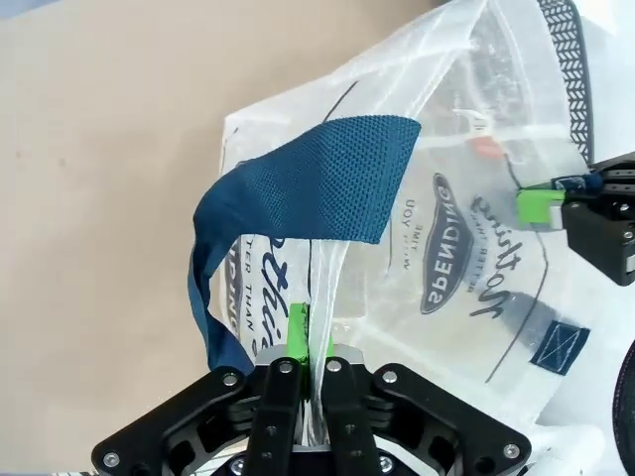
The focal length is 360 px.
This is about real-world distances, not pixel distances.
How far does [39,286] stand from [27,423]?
193 millimetres

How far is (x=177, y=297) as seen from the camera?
382 mm

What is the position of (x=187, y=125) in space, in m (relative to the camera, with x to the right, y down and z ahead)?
(-0.133, -0.130, 0.360)

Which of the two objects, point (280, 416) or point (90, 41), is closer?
point (280, 416)

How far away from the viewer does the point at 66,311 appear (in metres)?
0.332

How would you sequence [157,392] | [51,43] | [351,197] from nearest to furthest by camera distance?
[351,197]
[51,43]
[157,392]

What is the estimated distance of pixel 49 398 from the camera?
32.8 centimetres

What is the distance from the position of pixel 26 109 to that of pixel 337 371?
404mm

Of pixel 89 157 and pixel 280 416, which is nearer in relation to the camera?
pixel 280 416

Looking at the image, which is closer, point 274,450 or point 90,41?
point 274,450

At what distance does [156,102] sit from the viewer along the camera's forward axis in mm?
342

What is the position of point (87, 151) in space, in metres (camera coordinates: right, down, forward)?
(-0.234, -0.100, 0.321)

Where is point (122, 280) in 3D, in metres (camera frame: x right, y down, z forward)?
(-0.204, 0.038, 0.355)

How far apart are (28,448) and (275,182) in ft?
1.639

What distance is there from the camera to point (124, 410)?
0.370 metres

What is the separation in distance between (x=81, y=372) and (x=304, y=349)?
0.363m

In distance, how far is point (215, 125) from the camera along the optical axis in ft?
1.222

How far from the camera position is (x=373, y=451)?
74 mm

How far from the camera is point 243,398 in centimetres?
10.3

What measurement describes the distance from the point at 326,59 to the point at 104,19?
0.898 feet

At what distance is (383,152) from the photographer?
11.6 cm

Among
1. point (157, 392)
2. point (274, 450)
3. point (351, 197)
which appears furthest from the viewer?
point (157, 392)

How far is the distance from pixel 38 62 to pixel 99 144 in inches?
5.12
